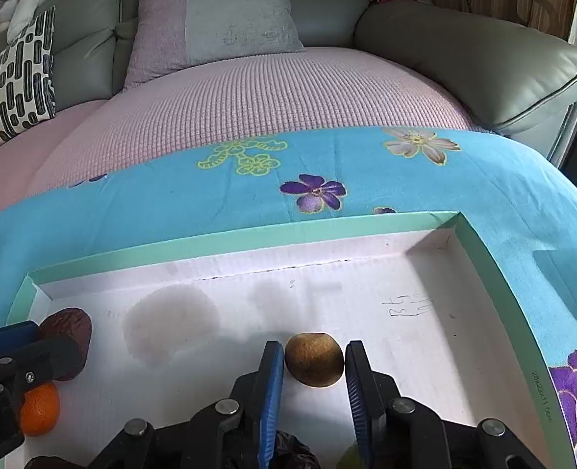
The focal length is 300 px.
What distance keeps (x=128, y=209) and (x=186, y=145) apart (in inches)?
4.83

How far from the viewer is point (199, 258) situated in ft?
0.528

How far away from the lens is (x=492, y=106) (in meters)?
0.329

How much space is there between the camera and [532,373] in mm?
92

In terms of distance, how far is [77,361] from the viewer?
11.8 centimetres

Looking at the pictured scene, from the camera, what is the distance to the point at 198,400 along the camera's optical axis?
0.119m

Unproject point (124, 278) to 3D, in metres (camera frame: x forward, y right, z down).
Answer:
(0.162, -0.100, 0.023)

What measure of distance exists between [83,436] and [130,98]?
55.3 cm

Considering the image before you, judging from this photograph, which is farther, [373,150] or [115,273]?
[373,150]

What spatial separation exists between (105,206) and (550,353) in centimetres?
34.8

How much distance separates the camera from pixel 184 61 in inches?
21.31

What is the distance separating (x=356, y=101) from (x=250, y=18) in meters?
0.380

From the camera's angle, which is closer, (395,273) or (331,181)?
(395,273)

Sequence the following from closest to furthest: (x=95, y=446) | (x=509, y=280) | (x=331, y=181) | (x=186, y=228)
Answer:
(x=95, y=446)
(x=509, y=280)
(x=186, y=228)
(x=331, y=181)

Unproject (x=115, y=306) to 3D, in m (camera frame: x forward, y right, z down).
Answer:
(0.159, -0.107, 0.040)

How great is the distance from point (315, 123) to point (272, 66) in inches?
9.13

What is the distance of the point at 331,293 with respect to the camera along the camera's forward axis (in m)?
0.156

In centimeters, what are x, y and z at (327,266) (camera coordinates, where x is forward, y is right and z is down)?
(17.0, 2.2, 1.8)

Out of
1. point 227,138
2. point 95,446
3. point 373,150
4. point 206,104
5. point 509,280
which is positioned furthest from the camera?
point 206,104

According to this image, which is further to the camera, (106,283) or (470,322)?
(106,283)

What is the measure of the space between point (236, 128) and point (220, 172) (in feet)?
0.351

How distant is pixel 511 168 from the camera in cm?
23.9

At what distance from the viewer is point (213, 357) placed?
5.29 inches
